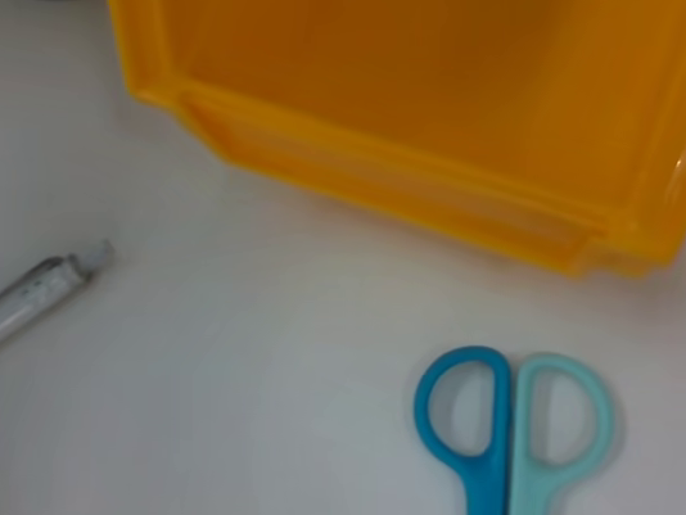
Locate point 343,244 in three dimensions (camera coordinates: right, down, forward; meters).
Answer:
(0.000, -0.004, 0.247)

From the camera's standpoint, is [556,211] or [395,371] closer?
[556,211]

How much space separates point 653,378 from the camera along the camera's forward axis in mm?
218

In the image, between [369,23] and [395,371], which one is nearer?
[395,371]

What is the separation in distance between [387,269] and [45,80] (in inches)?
5.88

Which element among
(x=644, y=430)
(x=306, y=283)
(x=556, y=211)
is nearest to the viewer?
(x=556, y=211)

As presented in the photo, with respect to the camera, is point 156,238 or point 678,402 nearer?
point 678,402

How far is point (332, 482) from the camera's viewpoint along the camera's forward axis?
0.741ft

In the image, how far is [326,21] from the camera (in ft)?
0.874

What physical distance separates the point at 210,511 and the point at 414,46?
0.161 meters

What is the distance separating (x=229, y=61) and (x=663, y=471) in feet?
0.546

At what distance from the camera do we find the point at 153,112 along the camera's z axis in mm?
276

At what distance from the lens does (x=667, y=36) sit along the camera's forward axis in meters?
0.243

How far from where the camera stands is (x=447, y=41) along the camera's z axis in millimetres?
258

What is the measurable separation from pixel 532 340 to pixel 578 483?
0.134 feet

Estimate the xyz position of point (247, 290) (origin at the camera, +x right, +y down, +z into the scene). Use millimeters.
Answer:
(-31, 11, 249)

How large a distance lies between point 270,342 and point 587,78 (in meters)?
0.128

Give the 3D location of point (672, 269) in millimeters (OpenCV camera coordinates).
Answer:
(94, 3, 226)

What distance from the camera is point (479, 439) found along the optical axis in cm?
22.2

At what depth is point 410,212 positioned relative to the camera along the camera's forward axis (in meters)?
0.216

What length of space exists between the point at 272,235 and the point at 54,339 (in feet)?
0.263

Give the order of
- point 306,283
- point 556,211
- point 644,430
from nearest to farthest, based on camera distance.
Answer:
1. point 556,211
2. point 644,430
3. point 306,283

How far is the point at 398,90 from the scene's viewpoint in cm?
25.7
